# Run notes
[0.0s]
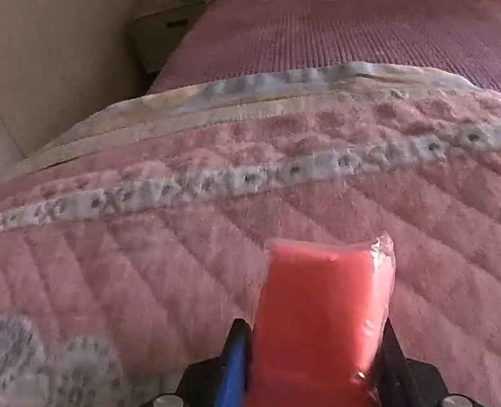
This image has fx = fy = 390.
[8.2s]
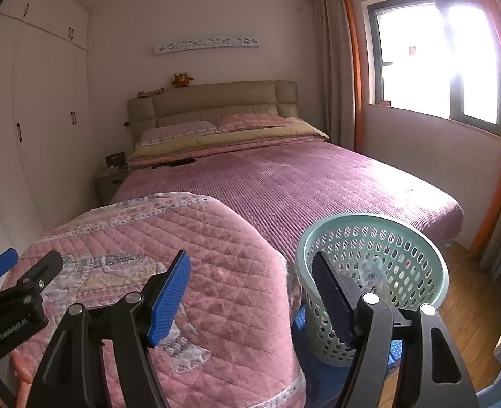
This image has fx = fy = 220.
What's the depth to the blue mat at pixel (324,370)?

approx. 342 mm

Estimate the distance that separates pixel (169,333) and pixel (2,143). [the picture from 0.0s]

approx. 1288 mm

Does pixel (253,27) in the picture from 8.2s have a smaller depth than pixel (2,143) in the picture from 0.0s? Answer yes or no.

no

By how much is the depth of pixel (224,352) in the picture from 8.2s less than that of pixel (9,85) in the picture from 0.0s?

966 mm

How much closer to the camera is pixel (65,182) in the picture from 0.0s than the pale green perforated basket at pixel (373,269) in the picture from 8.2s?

145 mm

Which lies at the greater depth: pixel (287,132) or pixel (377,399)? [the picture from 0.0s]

pixel (287,132)

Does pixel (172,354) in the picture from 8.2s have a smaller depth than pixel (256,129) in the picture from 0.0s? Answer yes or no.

yes

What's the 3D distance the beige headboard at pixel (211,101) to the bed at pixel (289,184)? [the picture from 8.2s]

approx. 1561 mm

